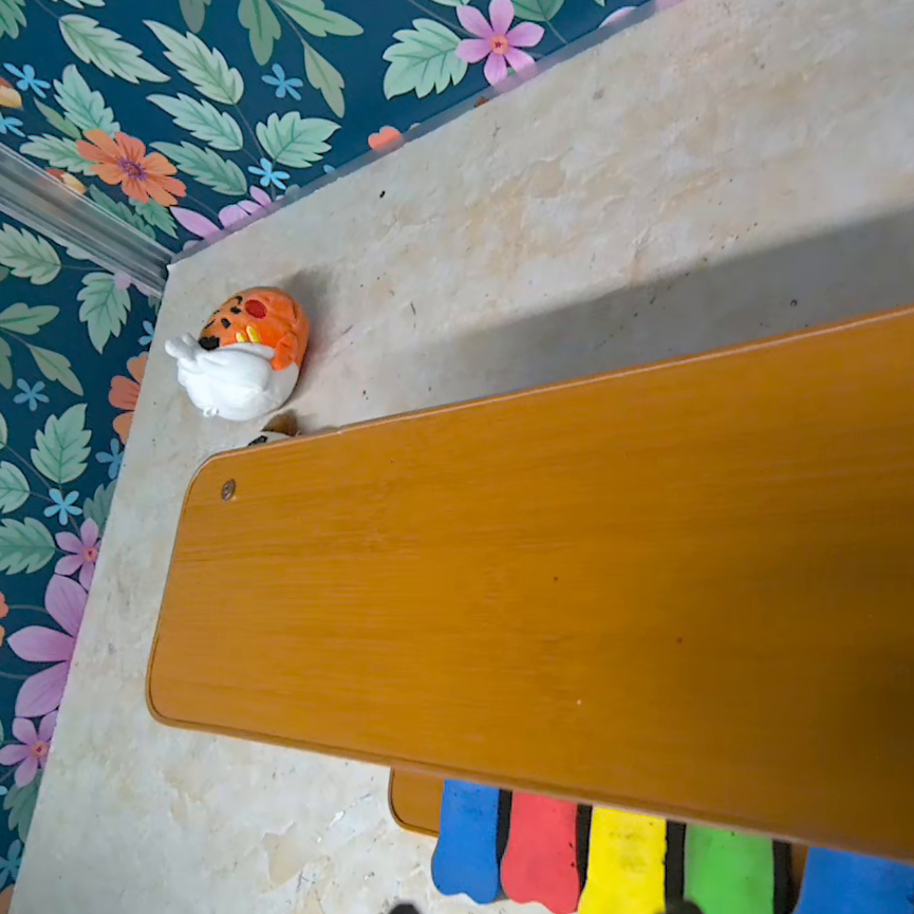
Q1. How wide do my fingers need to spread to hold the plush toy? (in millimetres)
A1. Roughly 96 mm.

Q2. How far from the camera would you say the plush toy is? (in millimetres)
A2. Roughly 478 mm.

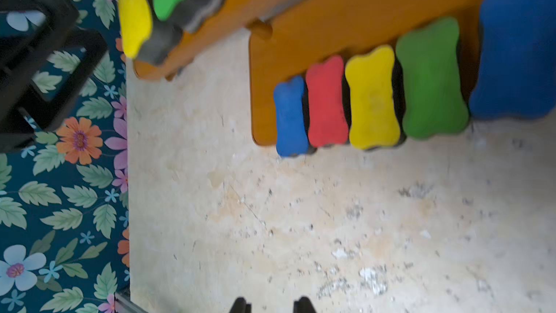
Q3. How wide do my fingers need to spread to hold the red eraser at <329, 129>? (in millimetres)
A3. Roughly 29 mm.

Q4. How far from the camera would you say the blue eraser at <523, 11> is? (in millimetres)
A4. Roughly 135 mm.

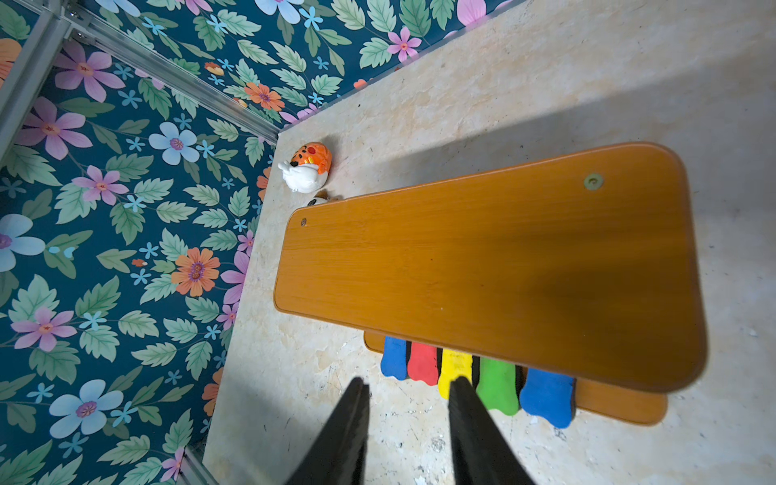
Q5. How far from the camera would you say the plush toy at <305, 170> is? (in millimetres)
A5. Roughly 480 mm.

